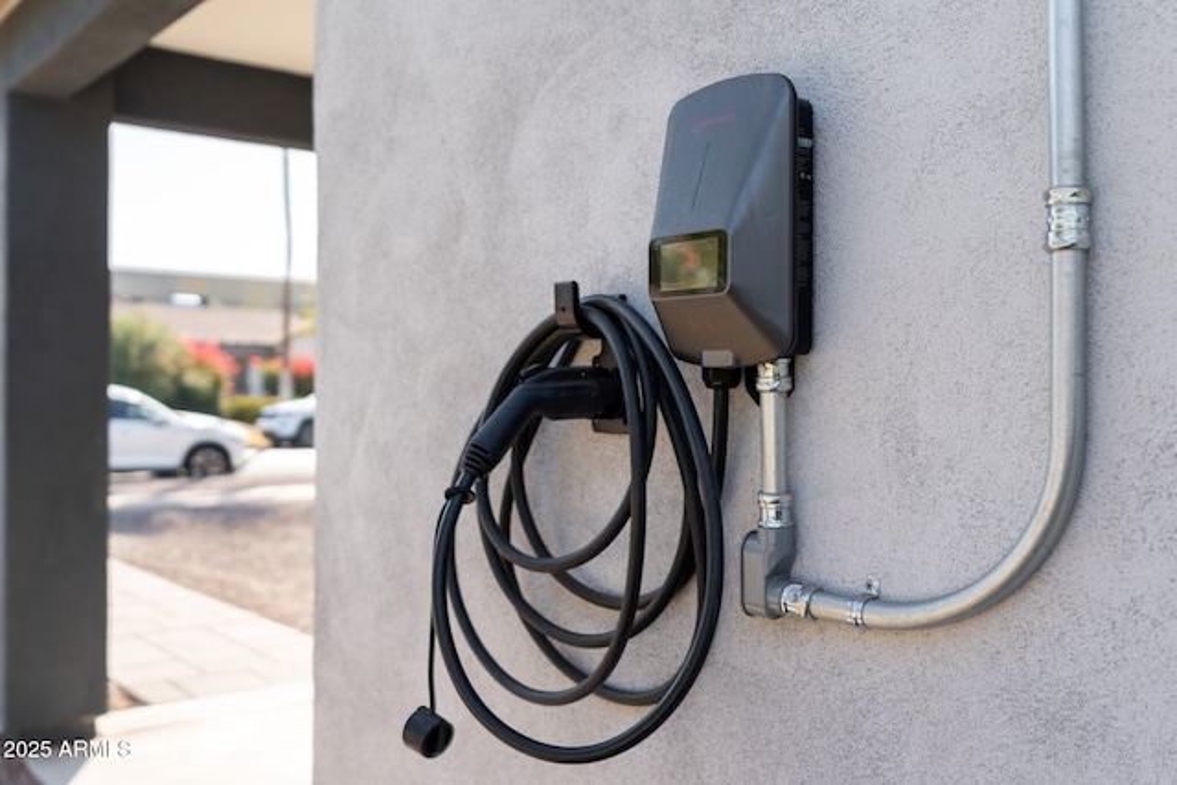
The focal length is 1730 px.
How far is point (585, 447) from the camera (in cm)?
232.4
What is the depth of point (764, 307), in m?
1.91
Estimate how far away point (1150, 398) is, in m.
1.68
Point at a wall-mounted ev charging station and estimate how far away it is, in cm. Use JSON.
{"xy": [642, 383], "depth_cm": 208.3}
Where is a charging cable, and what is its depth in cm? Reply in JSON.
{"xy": [514, 431], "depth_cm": 209.8}
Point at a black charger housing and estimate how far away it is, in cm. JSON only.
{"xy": [734, 225], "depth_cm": 189.4}
